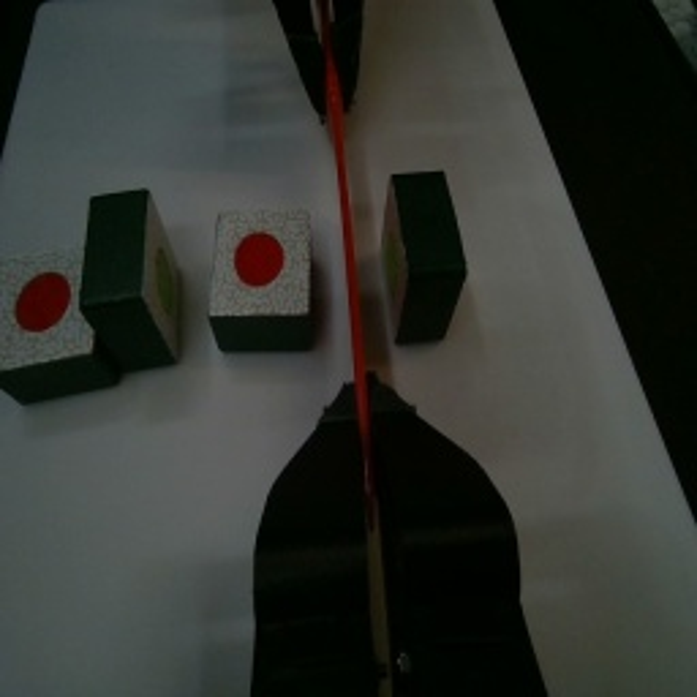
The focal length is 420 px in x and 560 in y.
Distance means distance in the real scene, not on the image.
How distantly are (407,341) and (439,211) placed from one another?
4.0cm

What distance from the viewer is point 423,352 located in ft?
0.544

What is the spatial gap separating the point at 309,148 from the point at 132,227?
0.090 meters

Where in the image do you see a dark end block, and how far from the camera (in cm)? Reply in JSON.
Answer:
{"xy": [423, 254], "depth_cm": 13.8}

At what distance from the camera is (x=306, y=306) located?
14.6 centimetres

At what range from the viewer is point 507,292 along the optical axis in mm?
175

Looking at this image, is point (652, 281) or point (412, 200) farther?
point (652, 281)

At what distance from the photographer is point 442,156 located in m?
0.199

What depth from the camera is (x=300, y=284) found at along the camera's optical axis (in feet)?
0.487

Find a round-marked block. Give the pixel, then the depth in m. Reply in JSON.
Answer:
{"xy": [260, 289], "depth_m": 0.147}

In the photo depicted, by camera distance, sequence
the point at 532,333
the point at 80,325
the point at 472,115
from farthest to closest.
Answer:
the point at 472,115
the point at 532,333
the point at 80,325

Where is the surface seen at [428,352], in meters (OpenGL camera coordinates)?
(0.031, 0.001, -0.166)

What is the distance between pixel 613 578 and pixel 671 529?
0.027 meters

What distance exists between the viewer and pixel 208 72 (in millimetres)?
210

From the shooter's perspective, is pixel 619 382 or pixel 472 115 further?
pixel 472 115

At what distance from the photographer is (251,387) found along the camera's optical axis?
6.23 inches

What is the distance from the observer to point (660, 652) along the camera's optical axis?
0.135 metres

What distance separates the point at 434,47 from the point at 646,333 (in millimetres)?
149

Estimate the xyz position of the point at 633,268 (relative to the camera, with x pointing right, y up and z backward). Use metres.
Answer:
(0.125, 0.029, -0.183)
